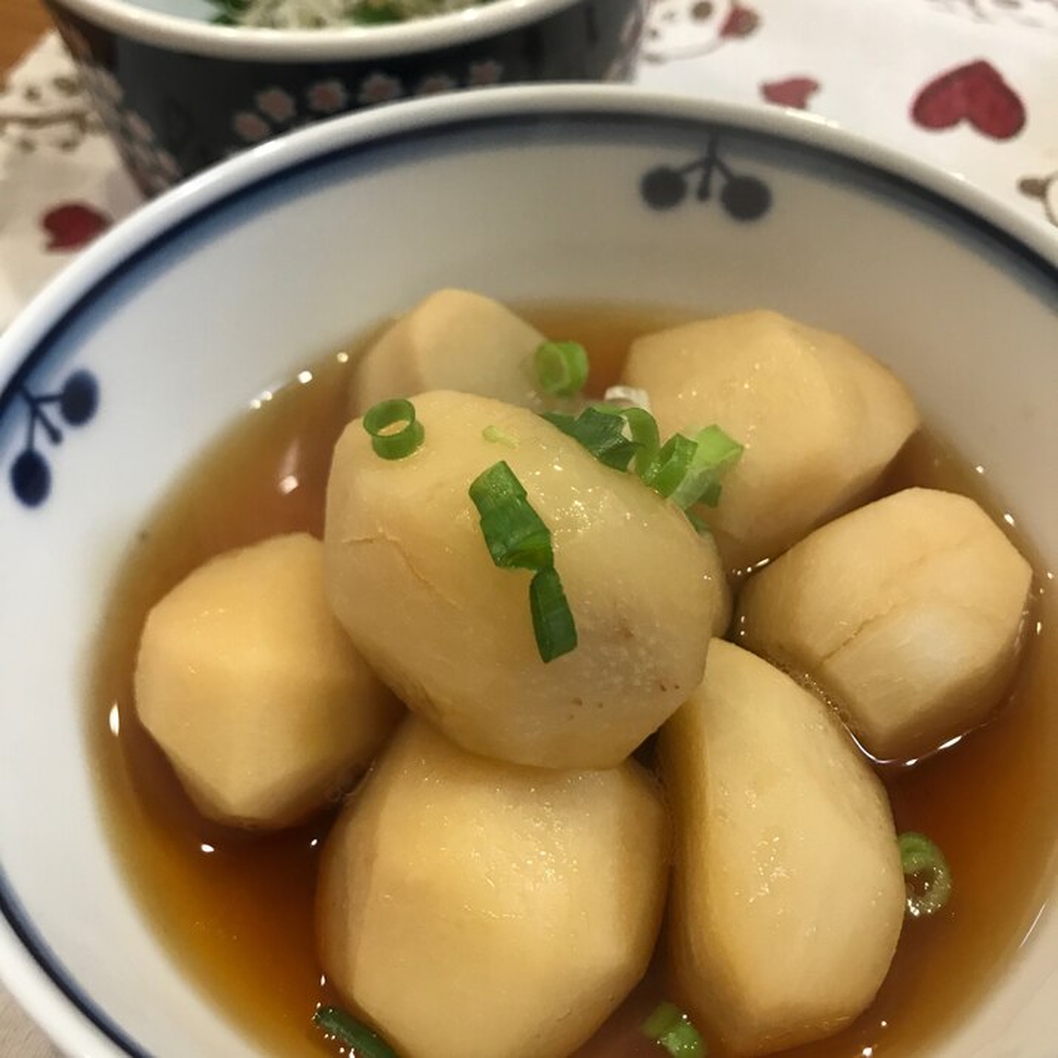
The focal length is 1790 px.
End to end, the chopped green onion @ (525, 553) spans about two centimetres.
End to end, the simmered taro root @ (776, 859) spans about five centimetres.
